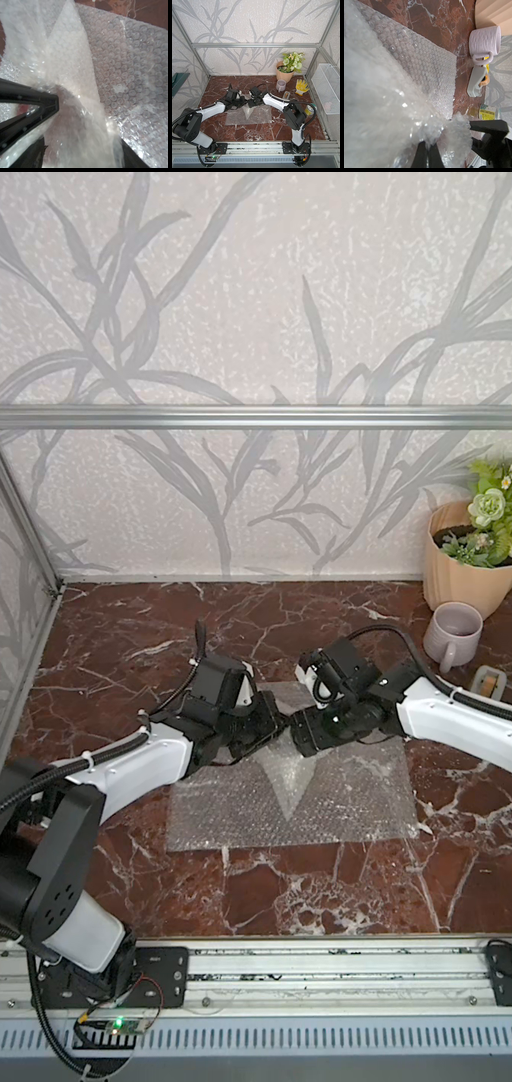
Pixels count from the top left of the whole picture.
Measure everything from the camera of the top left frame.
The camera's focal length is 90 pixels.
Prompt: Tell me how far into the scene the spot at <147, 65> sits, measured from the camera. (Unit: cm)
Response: 15.1 cm

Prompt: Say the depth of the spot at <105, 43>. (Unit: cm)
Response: 16.3 cm

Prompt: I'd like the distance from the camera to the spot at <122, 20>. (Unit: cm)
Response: 15.7 cm

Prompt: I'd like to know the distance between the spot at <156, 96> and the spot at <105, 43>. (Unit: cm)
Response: 11.0 cm

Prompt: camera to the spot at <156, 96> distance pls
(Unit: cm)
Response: 14.9 cm

